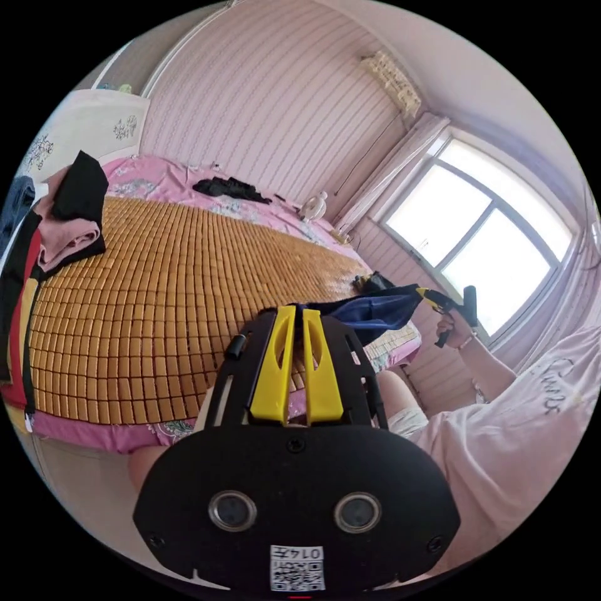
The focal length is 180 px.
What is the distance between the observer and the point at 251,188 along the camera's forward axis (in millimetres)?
1366

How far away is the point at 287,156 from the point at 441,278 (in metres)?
2.491

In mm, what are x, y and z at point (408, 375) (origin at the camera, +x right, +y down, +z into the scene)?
(1443, 919, 2032)

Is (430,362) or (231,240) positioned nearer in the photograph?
(231,240)

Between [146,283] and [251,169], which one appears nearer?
[146,283]

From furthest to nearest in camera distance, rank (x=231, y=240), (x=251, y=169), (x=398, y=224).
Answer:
1. (x=398, y=224)
2. (x=251, y=169)
3. (x=231, y=240)

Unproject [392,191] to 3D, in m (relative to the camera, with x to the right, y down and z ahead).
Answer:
(1.377, -1.756, 2.139)

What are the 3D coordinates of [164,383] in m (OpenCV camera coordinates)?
(-0.290, 0.162, 0.288)

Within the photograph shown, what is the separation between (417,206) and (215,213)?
2684 millimetres

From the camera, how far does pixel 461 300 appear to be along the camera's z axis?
164.8cm

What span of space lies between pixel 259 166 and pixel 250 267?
1856 millimetres

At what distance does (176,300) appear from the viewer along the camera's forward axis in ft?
1.379

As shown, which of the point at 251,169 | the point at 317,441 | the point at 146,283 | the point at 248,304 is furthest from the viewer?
the point at 251,169

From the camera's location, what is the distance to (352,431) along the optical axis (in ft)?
0.163

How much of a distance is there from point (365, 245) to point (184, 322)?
2.666 meters

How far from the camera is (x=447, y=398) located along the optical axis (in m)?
1.568

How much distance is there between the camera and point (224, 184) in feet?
3.710

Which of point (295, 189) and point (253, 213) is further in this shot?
point (295, 189)

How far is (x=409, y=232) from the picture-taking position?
218.1cm

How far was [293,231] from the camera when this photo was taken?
1.316m

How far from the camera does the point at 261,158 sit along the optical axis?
1.644 meters

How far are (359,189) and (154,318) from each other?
308.5 cm

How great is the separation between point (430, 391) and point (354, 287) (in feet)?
6.085
